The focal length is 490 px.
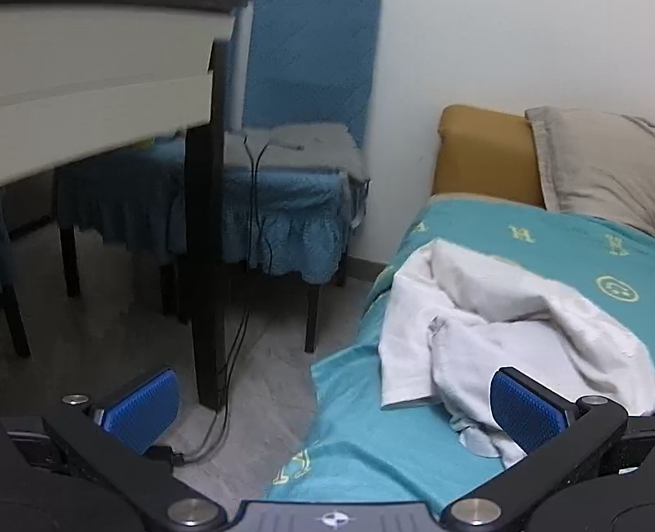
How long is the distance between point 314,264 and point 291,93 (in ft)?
1.76

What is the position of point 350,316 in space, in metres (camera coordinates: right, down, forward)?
(0.062, 0.137, 1.307)

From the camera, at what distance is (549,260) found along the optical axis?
74.9cm

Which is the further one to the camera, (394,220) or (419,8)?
(394,220)

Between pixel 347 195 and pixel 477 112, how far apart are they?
0.43m

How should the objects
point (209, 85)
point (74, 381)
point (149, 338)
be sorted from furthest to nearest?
point (149, 338)
point (74, 381)
point (209, 85)

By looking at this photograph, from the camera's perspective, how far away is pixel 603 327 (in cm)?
40.9

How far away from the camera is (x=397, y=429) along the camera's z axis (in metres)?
0.39

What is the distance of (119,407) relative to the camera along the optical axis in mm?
103

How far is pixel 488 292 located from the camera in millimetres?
445

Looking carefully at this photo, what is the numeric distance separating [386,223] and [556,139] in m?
0.56

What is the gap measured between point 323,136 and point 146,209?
0.47 meters

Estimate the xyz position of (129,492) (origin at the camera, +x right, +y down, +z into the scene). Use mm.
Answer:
(-31, 35, 65)

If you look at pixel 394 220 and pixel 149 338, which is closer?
pixel 149 338

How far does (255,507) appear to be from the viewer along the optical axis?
62 millimetres

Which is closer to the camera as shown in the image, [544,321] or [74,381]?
[544,321]

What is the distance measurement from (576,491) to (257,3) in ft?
4.61

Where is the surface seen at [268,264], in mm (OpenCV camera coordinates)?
(-127, -3, 1052)

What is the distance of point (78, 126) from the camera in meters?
0.44

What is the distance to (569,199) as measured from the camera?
95.9 centimetres

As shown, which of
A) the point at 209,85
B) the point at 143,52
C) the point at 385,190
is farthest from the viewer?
the point at 385,190

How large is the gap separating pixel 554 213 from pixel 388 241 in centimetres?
57.1

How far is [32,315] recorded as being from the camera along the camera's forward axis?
44.45 inches
